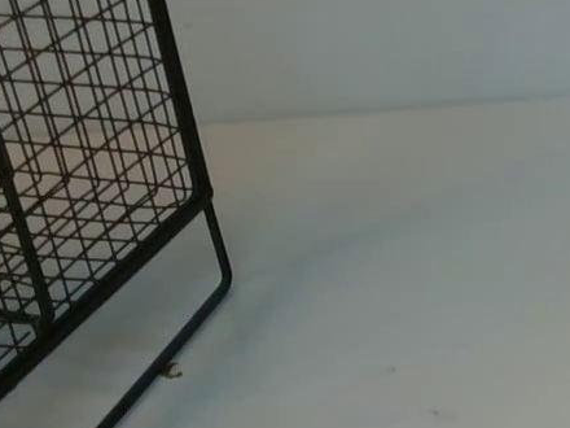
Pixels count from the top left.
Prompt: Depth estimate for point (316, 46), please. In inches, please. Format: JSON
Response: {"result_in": 25.1}

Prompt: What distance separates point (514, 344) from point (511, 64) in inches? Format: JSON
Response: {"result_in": 9.5}

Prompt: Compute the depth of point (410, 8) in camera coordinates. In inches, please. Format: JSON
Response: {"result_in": 24.3}

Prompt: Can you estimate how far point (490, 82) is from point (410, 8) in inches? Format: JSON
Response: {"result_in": 2.3}

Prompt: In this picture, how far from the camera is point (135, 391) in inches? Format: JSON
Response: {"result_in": 17.0}

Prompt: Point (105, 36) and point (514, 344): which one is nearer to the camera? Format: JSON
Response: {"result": "point (514, 344)"}

